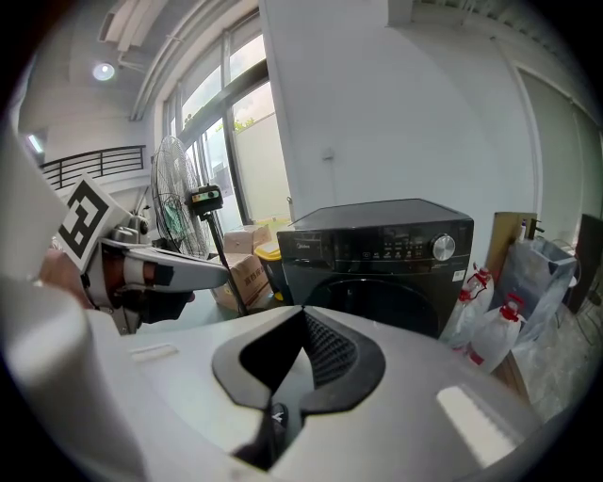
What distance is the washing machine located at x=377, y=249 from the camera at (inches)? Depth: 13.6 inches.
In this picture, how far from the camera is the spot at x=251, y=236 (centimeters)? 141.7 centimeters, roughly.
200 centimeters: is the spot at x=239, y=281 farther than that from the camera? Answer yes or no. No.
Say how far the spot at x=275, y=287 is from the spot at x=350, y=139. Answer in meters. ~1.424 meters
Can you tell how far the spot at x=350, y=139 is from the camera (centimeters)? Looks like 88.2 centimeters.
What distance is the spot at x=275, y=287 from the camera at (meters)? It's about 1.339 meters away.
